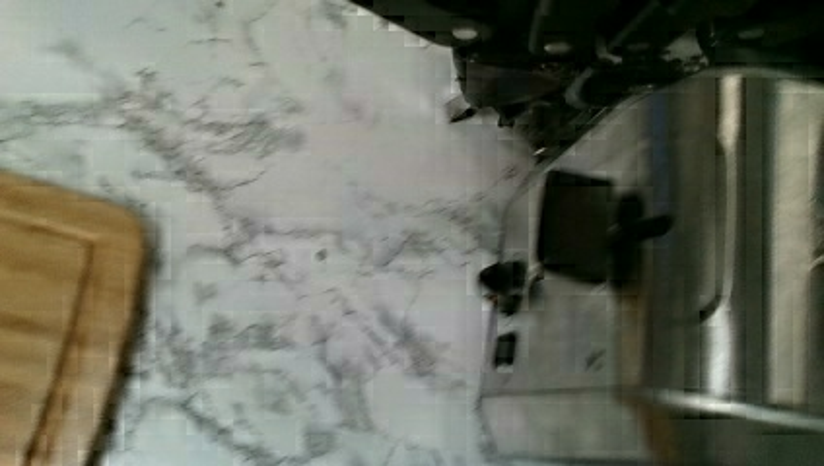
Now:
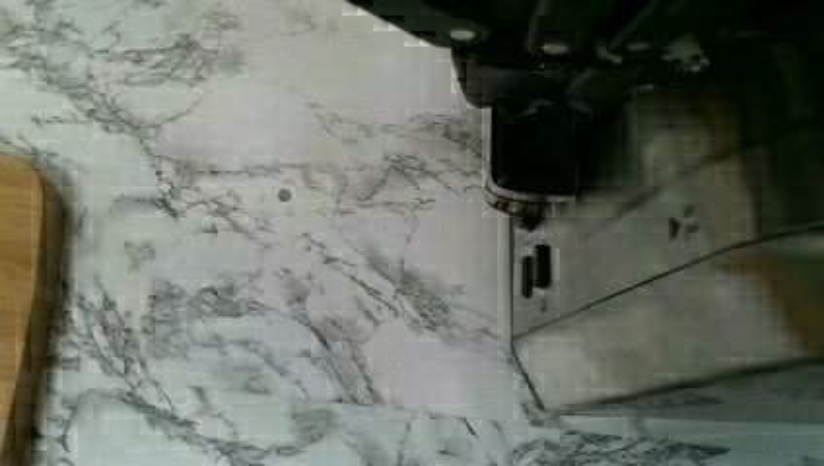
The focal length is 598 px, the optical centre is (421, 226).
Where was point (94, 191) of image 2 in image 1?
[175, 238]
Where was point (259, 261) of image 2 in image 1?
[295, 307]
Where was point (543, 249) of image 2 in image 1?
[511, 338]
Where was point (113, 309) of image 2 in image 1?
[180, 335]
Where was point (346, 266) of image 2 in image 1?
[361, 319]
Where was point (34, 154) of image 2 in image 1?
[129, 202]
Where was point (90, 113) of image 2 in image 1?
[177, 173]
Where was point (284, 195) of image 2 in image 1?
[319, 256]
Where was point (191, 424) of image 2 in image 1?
[228, 431]
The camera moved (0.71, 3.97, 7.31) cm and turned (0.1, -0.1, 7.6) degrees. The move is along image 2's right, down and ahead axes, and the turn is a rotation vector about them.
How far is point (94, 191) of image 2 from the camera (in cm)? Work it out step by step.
In image 1: (175, 238)
Lens distortion: small
Without the rotation = (175, 238) rotated by (-0.1, 0.1, -7.6) degrees = (180, 271)
Disparity in x = 180 − 94 = 86 px
Pixels from centre = 180 − 421 = -241 px
Depth = (focal length × move right − pixels from centre × move ahead) ÷ disparity = (598 × 0.71 − (-241) × 7.31) ÷ 86 = (424.58 − (-1761.71)) ÷ 86 = 2186.29 ÷ 86 = 25.4 cm
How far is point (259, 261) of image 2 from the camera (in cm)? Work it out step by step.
In image 1: (295, 307)
Lens distortion: small
Without the rotation = (295, 307) rotated by (-0.1, 0.1, -7.6) degrees = (308, 324)
Disparity in y = 324 − 261 = 63 px
Pixels from centre = 324 − 226 = 98 px
Depth = (focal length × move down − pixels from centre × move ahead) ÷ disparity = (598 × 3.97 − 98 × 7.31) ÷ 63 = (2374.06 − 716.38) ÷ 63 = 1657.68 ÷ 63 = 26.3 cm
